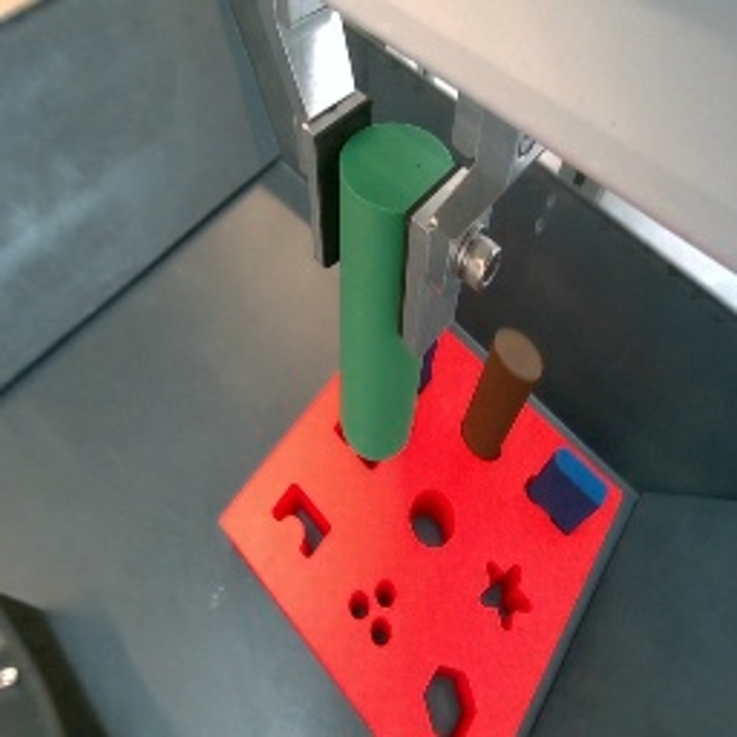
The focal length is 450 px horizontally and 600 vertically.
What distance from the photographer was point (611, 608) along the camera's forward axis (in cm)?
35.8

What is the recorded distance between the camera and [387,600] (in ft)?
1.132

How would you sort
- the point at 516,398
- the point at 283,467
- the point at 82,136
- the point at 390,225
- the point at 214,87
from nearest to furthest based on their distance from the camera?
the point at 390,225
the point at 516,398
the point at 283,467
the point at 82,136
the point at 214,87

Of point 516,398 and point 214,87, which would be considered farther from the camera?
point 214,87

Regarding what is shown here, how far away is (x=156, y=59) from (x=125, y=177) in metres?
0.106

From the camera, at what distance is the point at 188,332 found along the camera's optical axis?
18.47 inches

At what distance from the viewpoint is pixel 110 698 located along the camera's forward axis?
338mm

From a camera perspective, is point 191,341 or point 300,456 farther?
point 191,341

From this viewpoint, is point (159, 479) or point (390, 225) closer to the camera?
point (390, 225)

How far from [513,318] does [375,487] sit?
0.188m

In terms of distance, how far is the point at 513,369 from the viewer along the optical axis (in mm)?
287

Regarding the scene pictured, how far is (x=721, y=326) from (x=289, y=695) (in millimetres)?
367

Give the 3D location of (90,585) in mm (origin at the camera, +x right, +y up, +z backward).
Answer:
(-223, -135, -369)

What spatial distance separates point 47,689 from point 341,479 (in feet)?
0.731

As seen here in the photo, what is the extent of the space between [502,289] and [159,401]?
34.0 centimetres

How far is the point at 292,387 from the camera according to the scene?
447 mm

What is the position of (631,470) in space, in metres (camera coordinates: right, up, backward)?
(0.248, -0.070, -0.406)

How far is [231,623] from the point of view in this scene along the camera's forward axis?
0.361 m

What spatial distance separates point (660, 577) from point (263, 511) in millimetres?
314

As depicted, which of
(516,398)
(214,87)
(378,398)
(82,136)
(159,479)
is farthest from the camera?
(214,87)

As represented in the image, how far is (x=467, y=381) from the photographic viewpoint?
0.398 meters

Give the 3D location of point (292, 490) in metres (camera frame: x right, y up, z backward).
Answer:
(-0.055, -0.074, -0.362)

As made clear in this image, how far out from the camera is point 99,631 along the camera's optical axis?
0.356 metres
